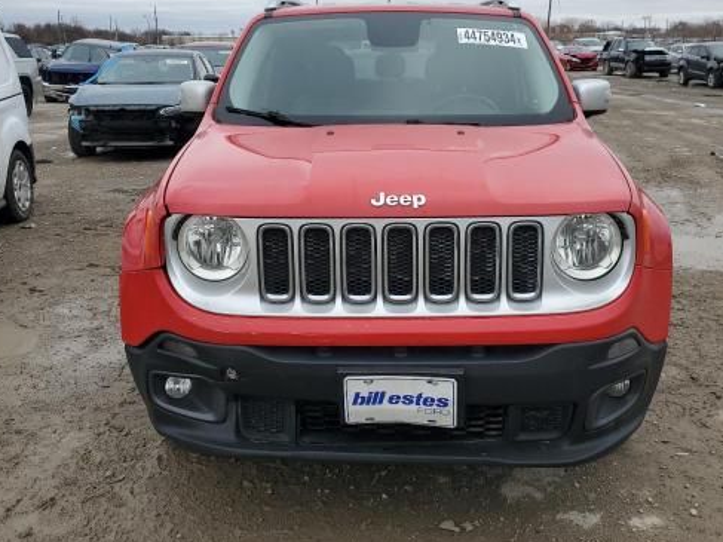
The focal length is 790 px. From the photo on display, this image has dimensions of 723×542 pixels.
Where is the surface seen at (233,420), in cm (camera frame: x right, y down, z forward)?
(-42, 50, 264)

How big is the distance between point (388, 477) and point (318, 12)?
7.71 feet

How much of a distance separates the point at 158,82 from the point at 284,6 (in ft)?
25.1

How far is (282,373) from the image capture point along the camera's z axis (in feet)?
8.13

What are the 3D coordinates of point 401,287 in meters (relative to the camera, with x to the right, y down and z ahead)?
(0.13, 0.05, 2.54)

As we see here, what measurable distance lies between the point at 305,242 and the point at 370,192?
10.4 inches

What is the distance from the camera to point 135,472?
3.22 m

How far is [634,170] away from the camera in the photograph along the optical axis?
10.1m

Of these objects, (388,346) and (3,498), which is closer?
(388,346)

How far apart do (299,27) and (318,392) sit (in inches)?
86.8

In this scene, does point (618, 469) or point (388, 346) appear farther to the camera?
point (618, 469)

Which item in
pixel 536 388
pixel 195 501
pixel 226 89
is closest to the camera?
pixel 536 388

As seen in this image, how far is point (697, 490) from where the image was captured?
3.04 m

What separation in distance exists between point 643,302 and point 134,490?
2.03 m

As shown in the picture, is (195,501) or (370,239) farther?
(195,501)

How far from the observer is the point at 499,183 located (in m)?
2.58

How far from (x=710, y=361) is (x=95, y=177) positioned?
26.3 feet

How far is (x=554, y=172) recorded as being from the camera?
106 inches

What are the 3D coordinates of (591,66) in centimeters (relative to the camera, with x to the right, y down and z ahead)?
(1155, -1028, 3901)

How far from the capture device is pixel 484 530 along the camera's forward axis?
9.30 feet

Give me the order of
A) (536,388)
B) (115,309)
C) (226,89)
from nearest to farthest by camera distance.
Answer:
(536,388)
(226,89)
(115,309)

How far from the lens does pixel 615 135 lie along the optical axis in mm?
13848

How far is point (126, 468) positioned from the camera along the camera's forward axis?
325cm
